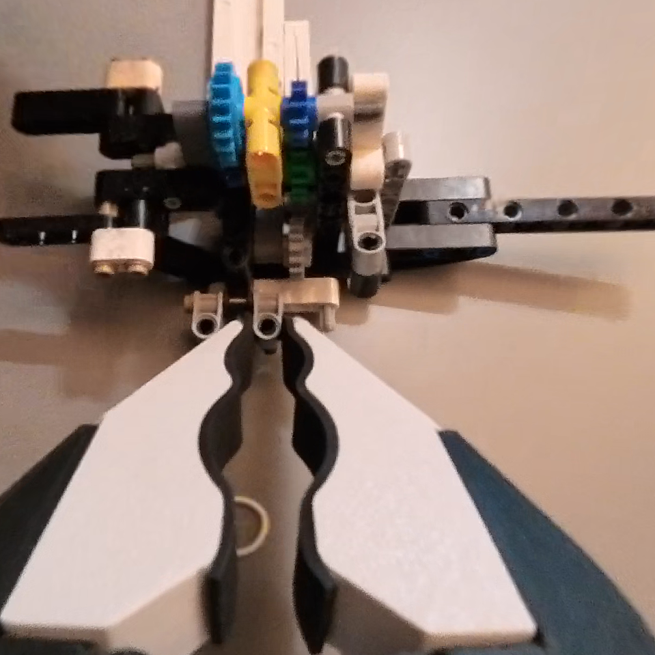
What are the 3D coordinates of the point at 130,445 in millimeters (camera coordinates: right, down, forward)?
(-33, 20, 86)

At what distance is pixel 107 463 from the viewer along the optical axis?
8.2 centimetres

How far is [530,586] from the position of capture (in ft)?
0.227

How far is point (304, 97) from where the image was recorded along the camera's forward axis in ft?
0.412

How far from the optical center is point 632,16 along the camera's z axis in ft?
0.819

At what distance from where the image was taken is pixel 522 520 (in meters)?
0.079

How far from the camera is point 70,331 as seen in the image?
0.155 meters

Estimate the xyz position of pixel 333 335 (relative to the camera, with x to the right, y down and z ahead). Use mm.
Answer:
(0, 4, 173)

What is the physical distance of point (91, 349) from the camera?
0.506 feet

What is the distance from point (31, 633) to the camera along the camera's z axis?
0.187ft

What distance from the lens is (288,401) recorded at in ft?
0.532
